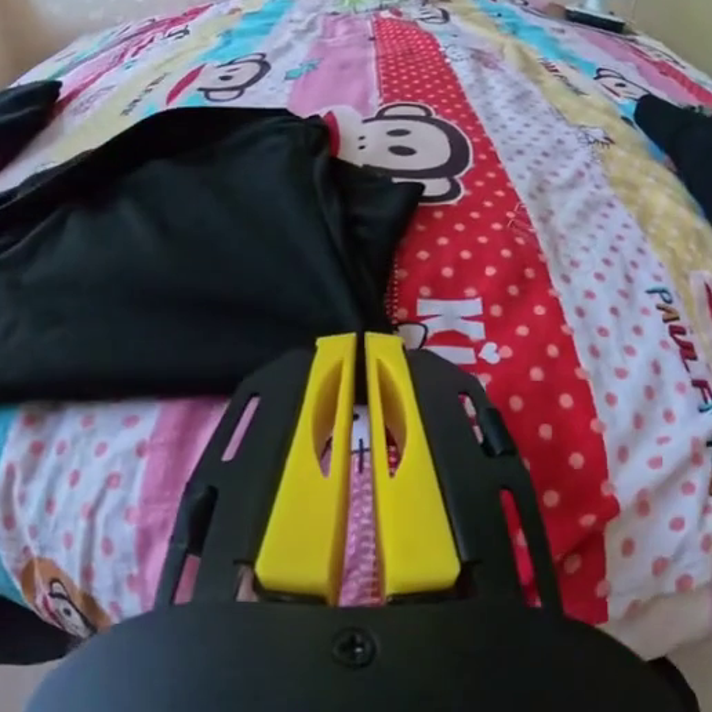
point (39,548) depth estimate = 127 mm.
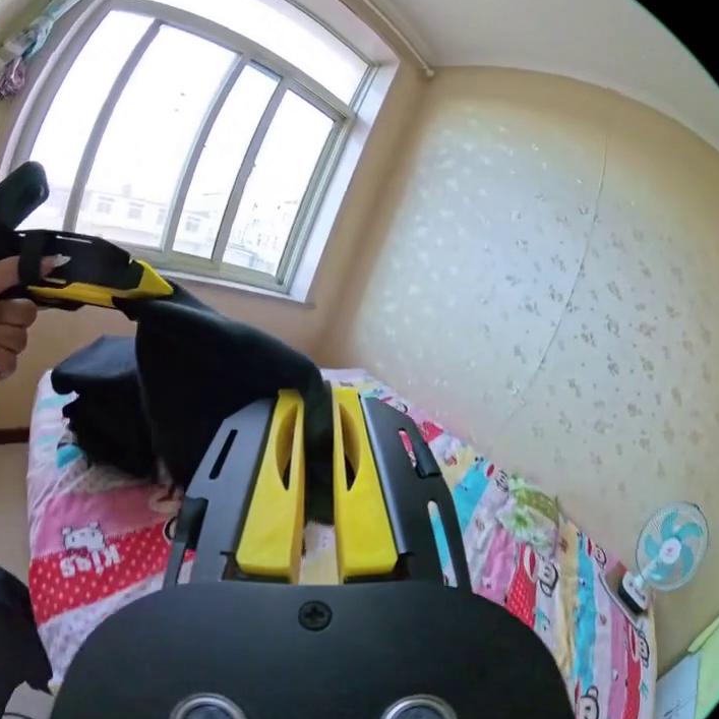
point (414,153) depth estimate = 1444 mm.
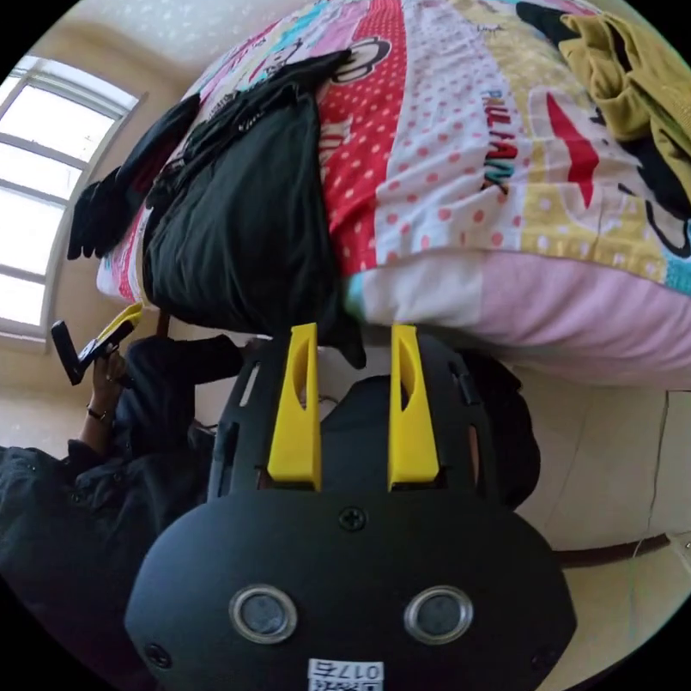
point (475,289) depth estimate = 121 mm.
